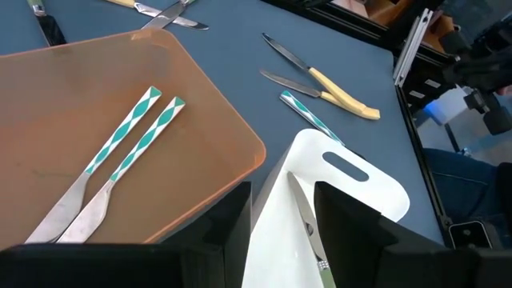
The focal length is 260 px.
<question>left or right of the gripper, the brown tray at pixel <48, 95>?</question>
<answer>left</answer>
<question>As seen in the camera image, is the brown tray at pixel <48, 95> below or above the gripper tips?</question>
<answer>above</answer>
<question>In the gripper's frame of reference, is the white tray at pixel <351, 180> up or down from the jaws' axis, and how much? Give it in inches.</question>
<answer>3.1 down</answer>
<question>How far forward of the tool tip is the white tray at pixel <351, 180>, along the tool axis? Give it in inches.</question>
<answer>6.4</answer>
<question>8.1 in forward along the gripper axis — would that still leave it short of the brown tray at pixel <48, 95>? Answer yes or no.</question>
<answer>no</answer>
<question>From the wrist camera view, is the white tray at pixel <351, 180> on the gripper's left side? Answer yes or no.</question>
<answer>no</answer>
